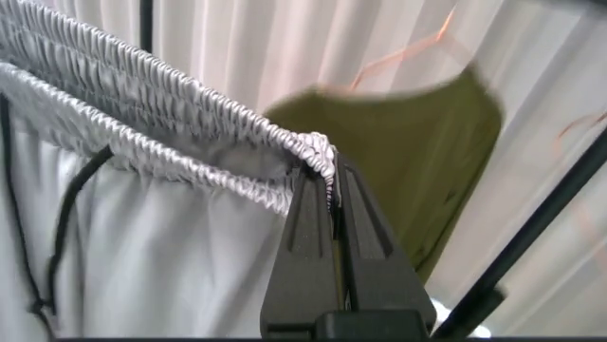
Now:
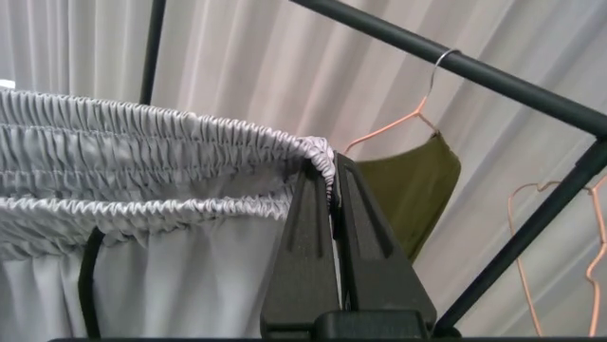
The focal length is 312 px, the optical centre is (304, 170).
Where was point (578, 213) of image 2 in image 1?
out of view
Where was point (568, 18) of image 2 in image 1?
out of view
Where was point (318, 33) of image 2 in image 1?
out of view
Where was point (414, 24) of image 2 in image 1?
out of view
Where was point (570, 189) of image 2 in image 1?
out of view
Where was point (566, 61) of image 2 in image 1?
out of view
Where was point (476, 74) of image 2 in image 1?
out of view
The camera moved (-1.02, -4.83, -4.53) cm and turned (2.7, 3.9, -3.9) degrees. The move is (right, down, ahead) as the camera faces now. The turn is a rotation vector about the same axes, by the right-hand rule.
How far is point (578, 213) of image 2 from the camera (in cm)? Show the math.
Match in image 1: out of view, so can't triangulate
Depth by eye ≈ 101.0 cm
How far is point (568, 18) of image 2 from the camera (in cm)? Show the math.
Match in image 1: out of view, so can't triangulate
Depth by eye ≈ 89.3 cm
